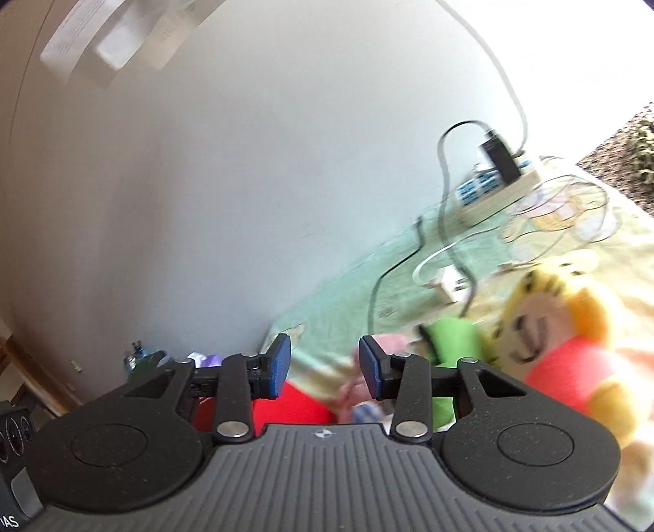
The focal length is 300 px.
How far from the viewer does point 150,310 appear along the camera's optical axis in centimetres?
88.9

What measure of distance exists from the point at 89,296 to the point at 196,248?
0.655 meters

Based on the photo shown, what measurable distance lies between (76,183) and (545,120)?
1225 mm

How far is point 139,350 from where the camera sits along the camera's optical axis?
3.185 ft

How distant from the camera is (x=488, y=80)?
1.428 ft

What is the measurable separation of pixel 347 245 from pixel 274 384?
1.905ft

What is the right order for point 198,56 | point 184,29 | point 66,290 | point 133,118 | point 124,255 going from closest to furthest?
point 184,29, point 198,56, point 133,118, point 124,255, point 66,290

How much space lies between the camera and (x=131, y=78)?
1.643 ft

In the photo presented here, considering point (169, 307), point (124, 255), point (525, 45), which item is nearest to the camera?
point (525, 45)

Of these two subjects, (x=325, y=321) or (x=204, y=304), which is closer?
(x=325, y=321)

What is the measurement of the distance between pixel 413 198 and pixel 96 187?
0.839m

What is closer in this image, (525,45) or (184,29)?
(184,29)

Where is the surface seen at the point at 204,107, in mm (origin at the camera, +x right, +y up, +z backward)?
(-252, 329, -536)

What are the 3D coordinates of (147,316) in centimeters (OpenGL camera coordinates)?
(-61.1, -17.4, -90.9)

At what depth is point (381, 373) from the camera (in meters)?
0.096

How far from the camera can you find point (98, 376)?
1.308 metres

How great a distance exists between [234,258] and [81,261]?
26.08 inches

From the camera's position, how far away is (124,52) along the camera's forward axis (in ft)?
0.805

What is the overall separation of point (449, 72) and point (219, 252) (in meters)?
0.649

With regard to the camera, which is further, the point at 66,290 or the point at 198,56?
the point at 66,290

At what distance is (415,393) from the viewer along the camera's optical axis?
0.071 m

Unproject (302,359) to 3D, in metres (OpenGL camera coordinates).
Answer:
(-0.042, -0.171, -0.540)

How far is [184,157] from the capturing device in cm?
60.1
